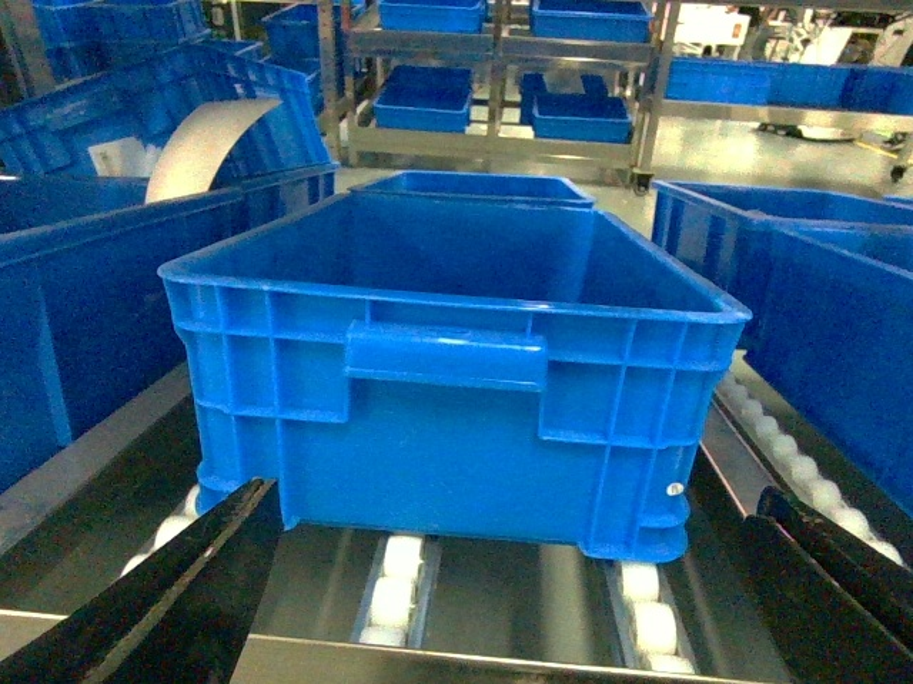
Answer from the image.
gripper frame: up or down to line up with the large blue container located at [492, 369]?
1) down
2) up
1
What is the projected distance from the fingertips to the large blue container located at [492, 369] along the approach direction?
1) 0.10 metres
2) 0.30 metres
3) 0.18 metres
3
